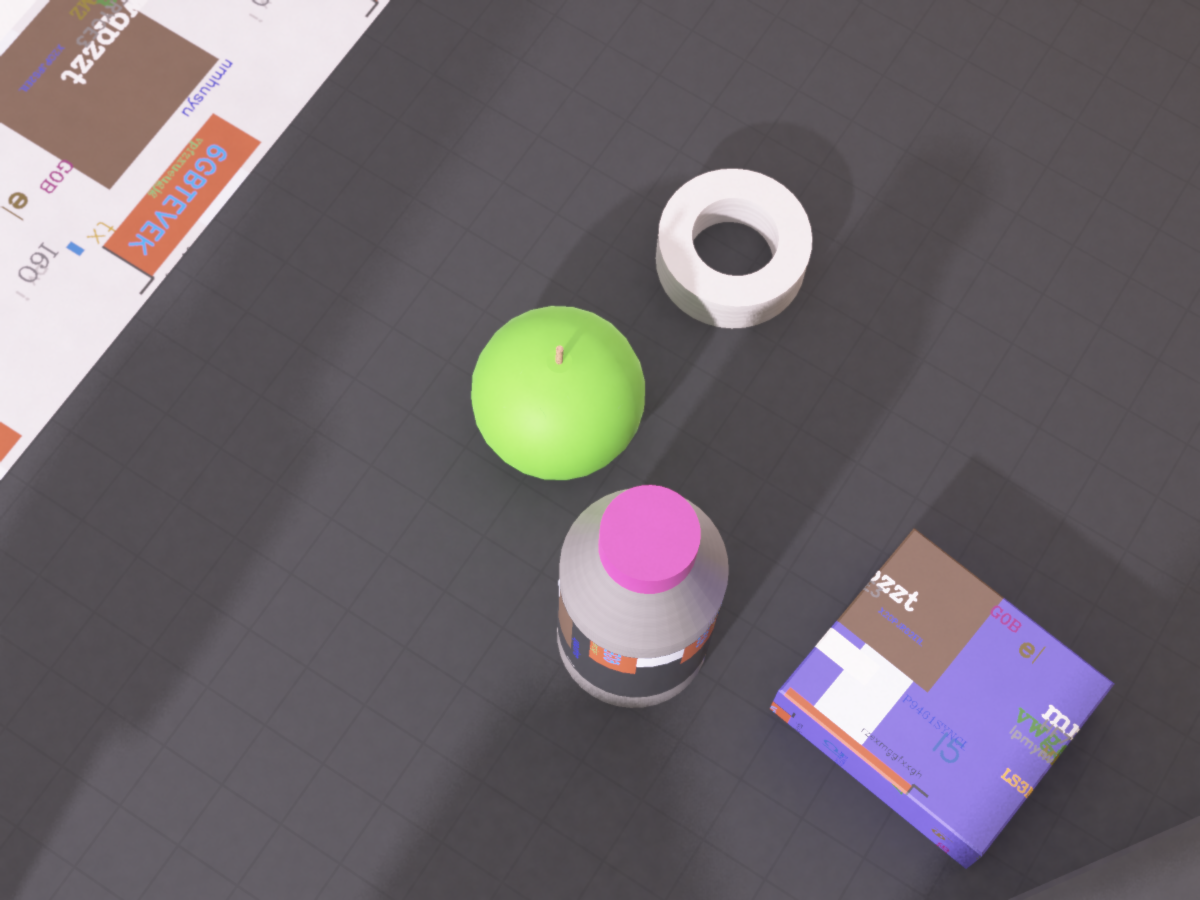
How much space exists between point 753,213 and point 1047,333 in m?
0.118

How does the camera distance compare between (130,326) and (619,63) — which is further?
(619,63)

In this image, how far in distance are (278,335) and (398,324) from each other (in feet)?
0.144

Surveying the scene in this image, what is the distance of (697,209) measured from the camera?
0.726 meters

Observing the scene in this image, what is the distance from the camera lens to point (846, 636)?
2.171ft

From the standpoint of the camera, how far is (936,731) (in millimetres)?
651

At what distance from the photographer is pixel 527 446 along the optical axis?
66.8 centimetres

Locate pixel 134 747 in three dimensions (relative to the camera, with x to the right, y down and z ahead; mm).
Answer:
(-157, 101, 668)

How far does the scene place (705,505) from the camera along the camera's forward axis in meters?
0.705

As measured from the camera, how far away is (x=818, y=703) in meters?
0.653

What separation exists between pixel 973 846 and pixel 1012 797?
2.1 cm

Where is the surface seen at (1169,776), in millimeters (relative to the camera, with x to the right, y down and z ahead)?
(195, 112, 675)

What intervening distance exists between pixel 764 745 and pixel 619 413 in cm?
12.4

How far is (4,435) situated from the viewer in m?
1.404

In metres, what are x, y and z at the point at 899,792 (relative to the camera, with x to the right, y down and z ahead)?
(0.098, 0.112, 0.647)

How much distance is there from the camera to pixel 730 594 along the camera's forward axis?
0.694m

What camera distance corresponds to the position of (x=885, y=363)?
28.64 inches

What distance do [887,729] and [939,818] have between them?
0.108ft

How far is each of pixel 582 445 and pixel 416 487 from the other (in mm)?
72
